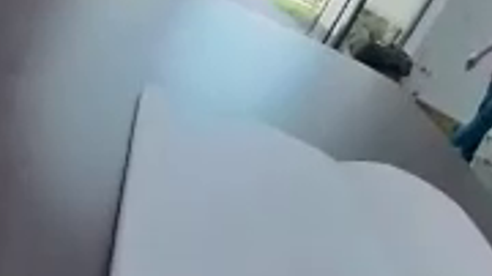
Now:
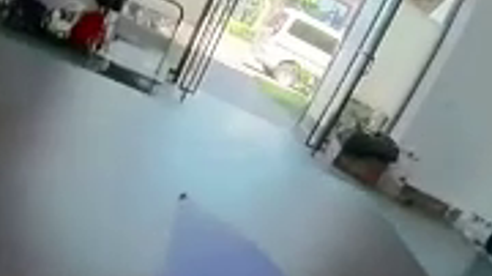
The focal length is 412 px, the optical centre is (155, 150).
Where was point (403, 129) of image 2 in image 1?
[417, 43]
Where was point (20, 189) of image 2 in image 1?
out of view
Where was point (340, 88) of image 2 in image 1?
out of view
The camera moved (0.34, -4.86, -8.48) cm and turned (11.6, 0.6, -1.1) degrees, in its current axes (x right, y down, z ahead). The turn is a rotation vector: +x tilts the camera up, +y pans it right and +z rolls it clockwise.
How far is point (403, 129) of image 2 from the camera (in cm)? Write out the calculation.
In image 1: (417, 43)
Lens distortion: too large to triangulate
Estimated depth ≈ 426.4 cm
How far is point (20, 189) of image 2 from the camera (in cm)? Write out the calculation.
In image 1: out of view, so can't triangulate
Estimated depth ≈ 34.0 cm
